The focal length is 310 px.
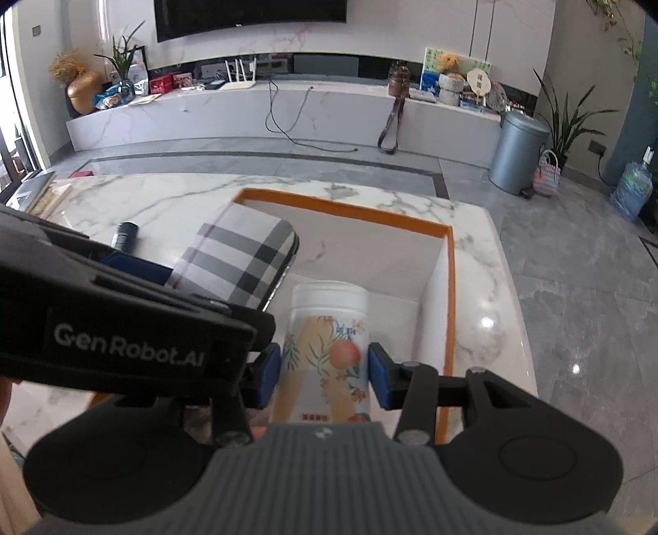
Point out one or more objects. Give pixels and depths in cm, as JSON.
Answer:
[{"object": "floral canister", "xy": [325, 346], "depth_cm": 13.7}]

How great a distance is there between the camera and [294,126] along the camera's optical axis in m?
1.531

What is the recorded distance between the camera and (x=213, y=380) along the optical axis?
0.066 metres

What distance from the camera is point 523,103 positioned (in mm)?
1328

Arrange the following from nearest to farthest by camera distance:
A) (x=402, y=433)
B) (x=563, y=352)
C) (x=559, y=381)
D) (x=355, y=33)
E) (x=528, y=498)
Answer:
(x=528, y=498)
(x=402, y=433)
(x=559, y=381)
(x=563, y=352)
(x=355, y=33)

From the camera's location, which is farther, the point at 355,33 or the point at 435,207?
the point at 355,33

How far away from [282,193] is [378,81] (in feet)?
5.403

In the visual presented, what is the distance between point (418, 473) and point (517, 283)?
1081 mm

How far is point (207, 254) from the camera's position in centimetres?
14.8

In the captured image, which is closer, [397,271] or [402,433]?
[402,433]

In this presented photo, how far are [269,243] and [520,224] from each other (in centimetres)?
135.7

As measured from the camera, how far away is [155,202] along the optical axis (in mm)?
488

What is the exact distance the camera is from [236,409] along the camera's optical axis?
0.244ft

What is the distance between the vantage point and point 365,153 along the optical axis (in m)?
1.490

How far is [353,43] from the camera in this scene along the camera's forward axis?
1335 mm

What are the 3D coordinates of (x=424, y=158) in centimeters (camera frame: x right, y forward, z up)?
(53.1, 149.9, 63.2)

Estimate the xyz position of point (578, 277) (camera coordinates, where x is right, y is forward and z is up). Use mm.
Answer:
(1024, 935, -4)

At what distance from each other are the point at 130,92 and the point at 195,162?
3.114 feet
